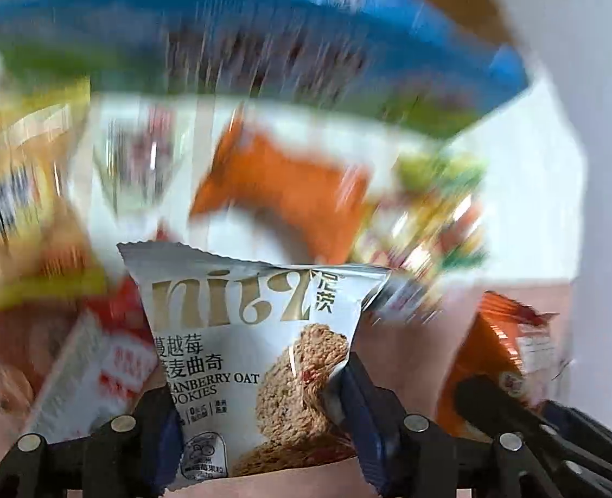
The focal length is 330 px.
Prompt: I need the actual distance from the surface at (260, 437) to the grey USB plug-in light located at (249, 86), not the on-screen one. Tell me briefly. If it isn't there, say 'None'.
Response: None

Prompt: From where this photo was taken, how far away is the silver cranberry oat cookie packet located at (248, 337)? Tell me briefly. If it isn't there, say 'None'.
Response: About 8.7 centimetres.

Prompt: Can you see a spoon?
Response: no

